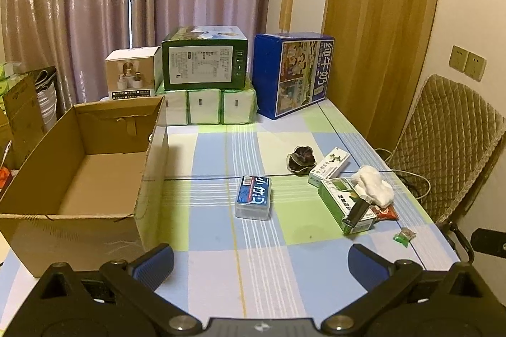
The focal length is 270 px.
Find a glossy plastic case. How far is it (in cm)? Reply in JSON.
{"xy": [253, 197], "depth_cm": 43.6}
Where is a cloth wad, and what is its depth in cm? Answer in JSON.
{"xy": [373, 185], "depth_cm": 46.8}
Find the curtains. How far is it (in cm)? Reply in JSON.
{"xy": [89, 25], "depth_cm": 117.9}
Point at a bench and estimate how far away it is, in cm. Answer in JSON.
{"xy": [211, 269], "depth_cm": 35.4}
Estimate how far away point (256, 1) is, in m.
1.343
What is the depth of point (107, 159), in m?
0.523
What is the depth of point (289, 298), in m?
0.328
